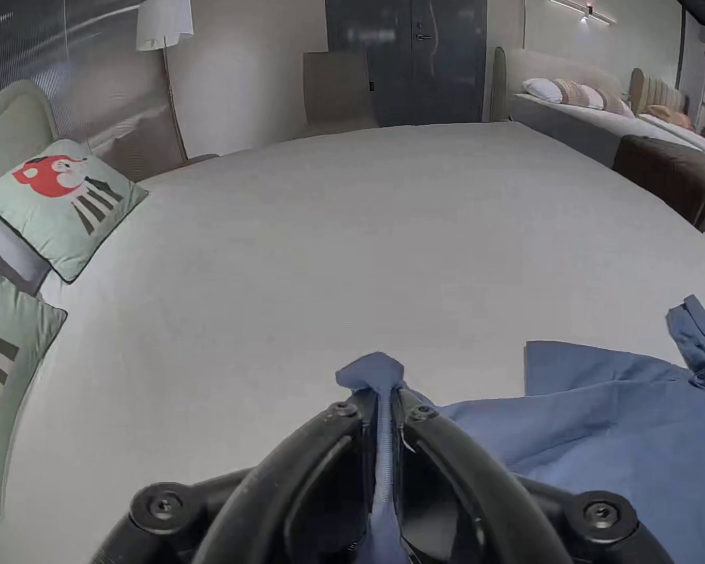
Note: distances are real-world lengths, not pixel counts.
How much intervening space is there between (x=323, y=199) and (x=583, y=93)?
9.430 ft

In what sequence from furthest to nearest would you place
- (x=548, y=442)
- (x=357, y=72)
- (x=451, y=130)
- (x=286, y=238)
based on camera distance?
1. (x=357, y=72)
2. (x=451, y=130)
3. (x=286, y=238)
4. (x=548, y=442)

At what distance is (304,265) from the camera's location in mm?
411

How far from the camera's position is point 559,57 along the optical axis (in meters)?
1.821

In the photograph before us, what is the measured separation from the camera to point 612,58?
1.826 meters

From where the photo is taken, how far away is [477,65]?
6.782ft

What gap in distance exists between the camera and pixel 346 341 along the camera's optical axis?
30.7cm

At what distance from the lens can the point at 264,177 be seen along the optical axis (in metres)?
0.705

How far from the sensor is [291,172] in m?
0.700

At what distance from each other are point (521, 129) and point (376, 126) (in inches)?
28.21

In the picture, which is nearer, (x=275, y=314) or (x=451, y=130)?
(x=275, y=314)

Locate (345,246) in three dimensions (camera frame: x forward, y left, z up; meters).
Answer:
(0.432, 0.010, 0.052)

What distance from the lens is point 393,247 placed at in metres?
0.419

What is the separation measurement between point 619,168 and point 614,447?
189.2 centimetres

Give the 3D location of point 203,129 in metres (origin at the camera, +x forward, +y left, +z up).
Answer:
(2.050, 1.277, 1.236)

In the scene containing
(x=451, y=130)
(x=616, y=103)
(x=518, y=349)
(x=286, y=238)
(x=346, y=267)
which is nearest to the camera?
(x=518, y=349)

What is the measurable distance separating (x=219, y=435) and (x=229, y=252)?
0.303m

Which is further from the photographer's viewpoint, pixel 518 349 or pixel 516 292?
pixel 516 292

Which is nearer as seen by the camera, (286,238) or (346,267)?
(346,267)

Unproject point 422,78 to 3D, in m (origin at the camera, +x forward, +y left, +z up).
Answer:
(2.141, -0.569, 1.806)

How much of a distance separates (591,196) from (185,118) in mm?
2688

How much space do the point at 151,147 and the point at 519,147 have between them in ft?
7.140

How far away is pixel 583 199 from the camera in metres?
0.480
